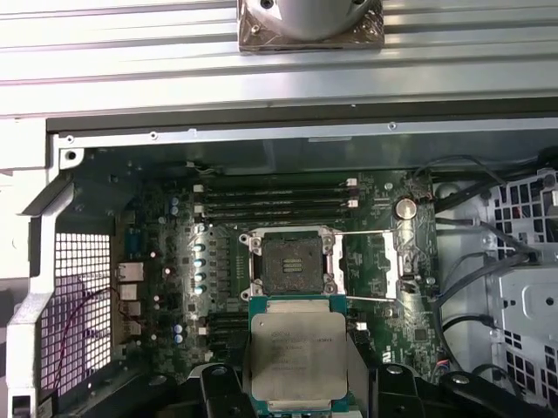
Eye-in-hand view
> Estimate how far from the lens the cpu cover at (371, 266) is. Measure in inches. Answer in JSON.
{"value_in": 13}
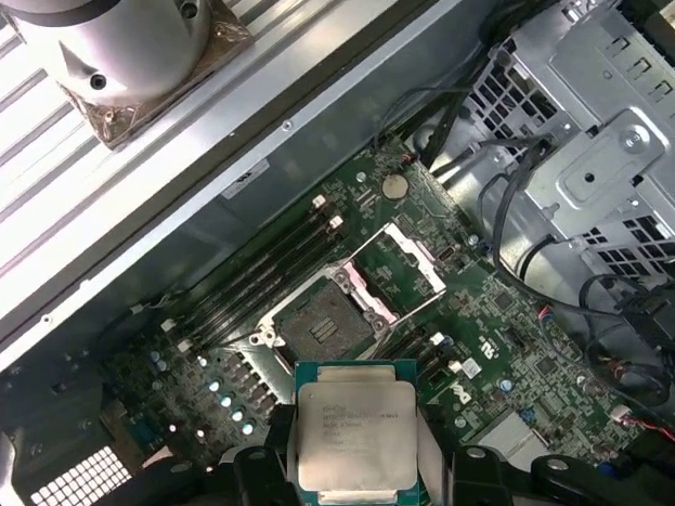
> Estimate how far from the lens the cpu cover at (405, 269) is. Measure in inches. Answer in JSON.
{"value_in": 13}
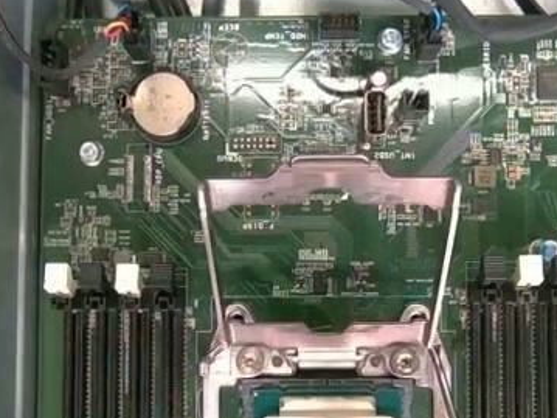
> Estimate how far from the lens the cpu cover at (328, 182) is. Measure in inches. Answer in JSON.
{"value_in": 7}
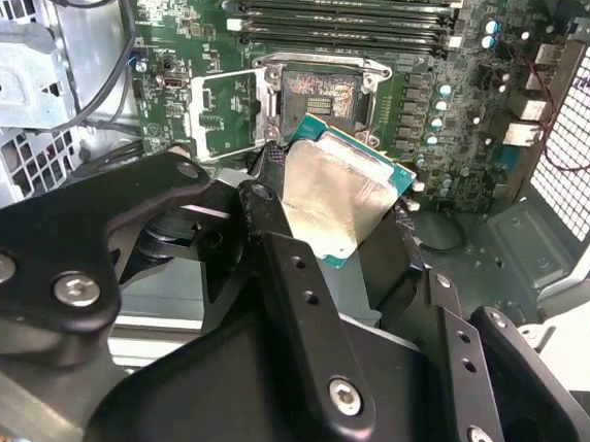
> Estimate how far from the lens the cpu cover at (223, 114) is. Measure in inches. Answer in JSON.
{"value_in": 13}
